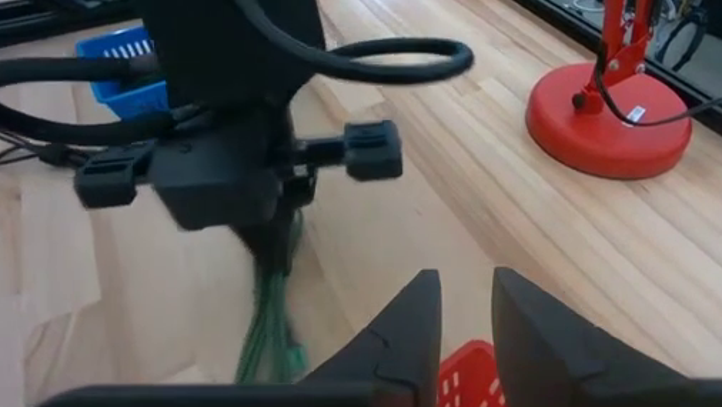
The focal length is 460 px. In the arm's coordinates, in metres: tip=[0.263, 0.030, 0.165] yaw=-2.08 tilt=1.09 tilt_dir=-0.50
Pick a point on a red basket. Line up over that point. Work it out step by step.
Red basket: at (474, 404)
Going straight down, the gripper lands: below the picture
Gap right in the picture ≈ 0.014 m
Gap up in the picture ≈ 0.028 m
Picture right, in the arm's axes = (cos(yaw), sin(yaw)) = (cos(-2.08), sin(-2.08)) = (-0.487, -0.873)
Picture up, in the arm's axes = (-sin(yaw), cos(yaw)) = (0.873, -0.487)
Move = gap right × picture right + gap up × picture up = 0.014 × (-0.487, -0.873) + 0.028 × (0.873, -0.487) = (0.018, -0.026) m
New position = tip + move = (0.263, 0.030) + (0.018, -0.026) = (0.281, 0.004) m
Length of the move = √(0.018² + (-0.026)²) = 0.032 m
Lined up before moving (within 0.02 m)? 0.032 ≥ 0.02, so no
